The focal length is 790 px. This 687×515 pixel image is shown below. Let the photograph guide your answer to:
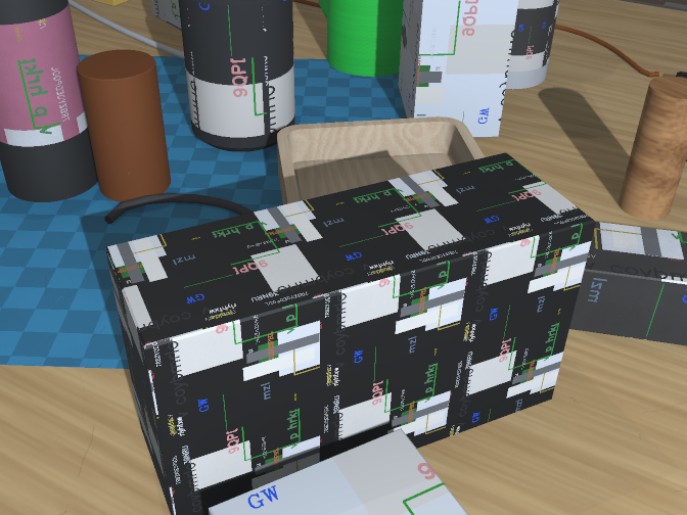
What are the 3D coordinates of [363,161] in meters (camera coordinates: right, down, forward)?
(0.014, -0.065, 0.538)

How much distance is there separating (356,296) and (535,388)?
124mm

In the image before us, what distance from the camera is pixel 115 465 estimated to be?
1.090ft

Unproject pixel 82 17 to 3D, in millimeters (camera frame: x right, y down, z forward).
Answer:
(-255, -234, 764)

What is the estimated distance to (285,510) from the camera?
10.94 inches

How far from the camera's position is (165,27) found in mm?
747

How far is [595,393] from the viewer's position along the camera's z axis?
0.37 m

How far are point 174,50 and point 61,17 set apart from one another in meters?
0.24

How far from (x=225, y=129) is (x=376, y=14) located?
0.579 ft

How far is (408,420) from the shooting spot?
0.33 metres

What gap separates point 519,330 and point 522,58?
1.186 feet

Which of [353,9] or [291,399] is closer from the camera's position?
[291,399]

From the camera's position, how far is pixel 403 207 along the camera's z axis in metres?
0.31

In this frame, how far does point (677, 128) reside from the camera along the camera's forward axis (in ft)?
1.49

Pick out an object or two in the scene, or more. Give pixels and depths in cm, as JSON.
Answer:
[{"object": "cylinder", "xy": [661, 146], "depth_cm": 46.3}, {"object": "box", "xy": [346, 322], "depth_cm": 27.9}]

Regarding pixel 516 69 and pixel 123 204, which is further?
pixel 516 69

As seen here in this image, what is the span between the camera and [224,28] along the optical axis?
1.619 ft

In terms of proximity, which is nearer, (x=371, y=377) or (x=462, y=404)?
(x=371, y=377)
